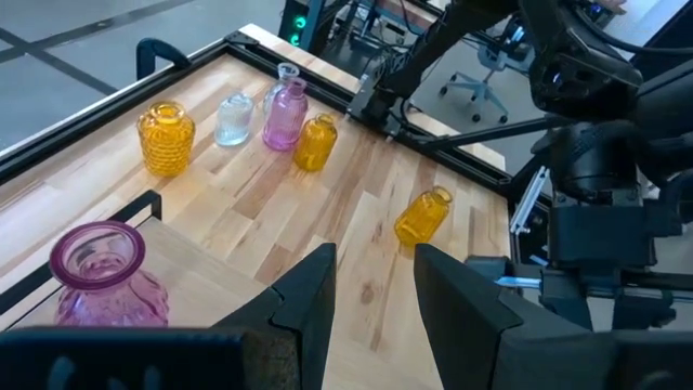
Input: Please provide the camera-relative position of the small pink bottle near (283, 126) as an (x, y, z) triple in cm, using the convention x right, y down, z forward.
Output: [-11.4, -12.4, 61.0]
